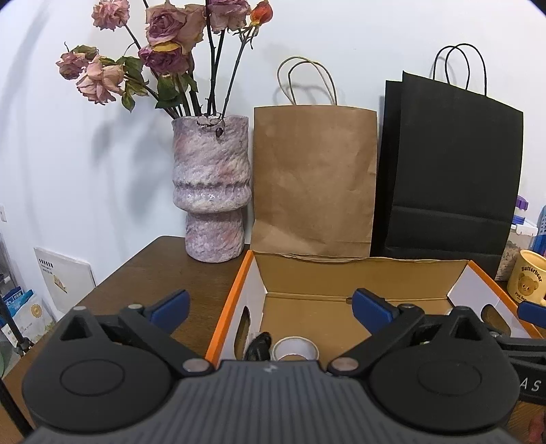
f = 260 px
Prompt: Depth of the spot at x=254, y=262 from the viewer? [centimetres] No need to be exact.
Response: about 32 cm

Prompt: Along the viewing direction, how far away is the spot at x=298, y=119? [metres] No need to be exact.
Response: about 0.39 m

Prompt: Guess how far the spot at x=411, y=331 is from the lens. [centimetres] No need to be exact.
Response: about 8 cm

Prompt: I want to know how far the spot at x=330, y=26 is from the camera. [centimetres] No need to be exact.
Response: about 36 cm

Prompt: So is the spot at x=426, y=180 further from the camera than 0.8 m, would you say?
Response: no

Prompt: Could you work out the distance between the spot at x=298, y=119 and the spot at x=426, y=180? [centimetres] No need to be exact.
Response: about 22 cm

